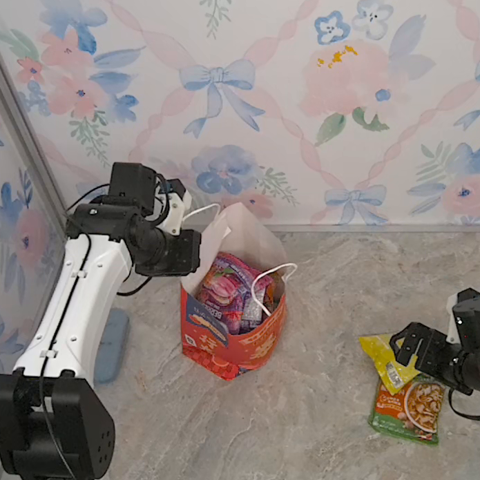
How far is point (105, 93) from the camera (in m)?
1.002
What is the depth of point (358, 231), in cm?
123.8
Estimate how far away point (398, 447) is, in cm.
90.3
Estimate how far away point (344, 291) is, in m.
1.117
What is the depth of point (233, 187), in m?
1.185
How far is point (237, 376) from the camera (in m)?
0.978
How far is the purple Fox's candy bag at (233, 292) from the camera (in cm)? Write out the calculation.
Endpoints: (220, 318), (246, 265)
Physical size ≈ 10.1 cm
Size in pixels = √((246 - 220)² + (318 - 265)²) = 59 px
Focal length ≈ 520 px
Depth = focal length · physical size / size in pixels = 520 · 10.1 / 59 = 89.0 cm
